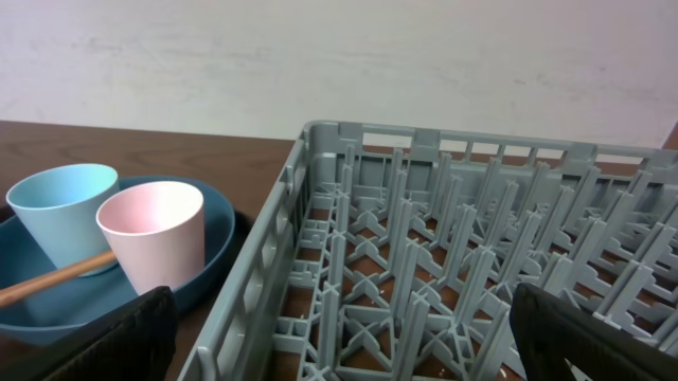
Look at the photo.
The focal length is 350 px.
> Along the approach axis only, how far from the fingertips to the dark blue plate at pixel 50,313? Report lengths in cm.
around 13.5 centimeters
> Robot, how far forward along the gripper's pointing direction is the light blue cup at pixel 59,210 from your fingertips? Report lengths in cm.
around 15.7 centimeters
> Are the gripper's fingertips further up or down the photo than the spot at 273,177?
down
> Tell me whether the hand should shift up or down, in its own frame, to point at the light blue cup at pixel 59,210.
down
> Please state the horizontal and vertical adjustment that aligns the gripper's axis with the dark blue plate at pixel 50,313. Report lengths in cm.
23.2 centimeters left, 13.5 centimeters down
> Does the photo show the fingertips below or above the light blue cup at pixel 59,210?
below
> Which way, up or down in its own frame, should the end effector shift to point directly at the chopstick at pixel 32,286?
down
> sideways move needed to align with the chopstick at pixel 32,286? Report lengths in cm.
21.6 centimeters left
